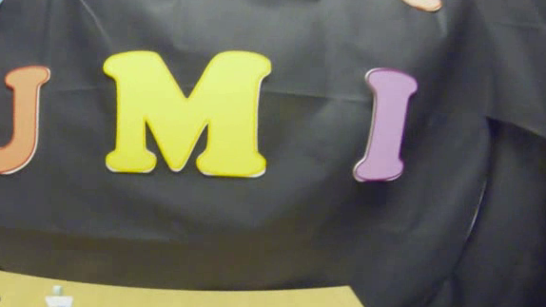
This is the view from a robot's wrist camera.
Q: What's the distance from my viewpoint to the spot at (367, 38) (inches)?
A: It's about 27.6in away.
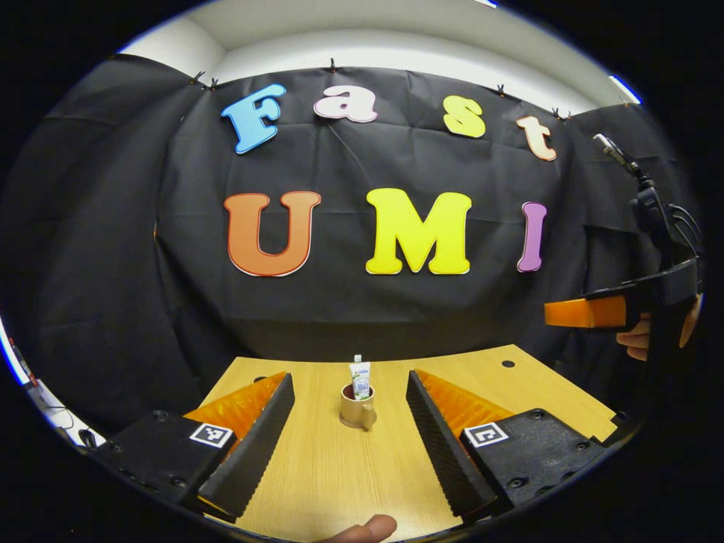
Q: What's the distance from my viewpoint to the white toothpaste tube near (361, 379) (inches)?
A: It's about 19.4in away.
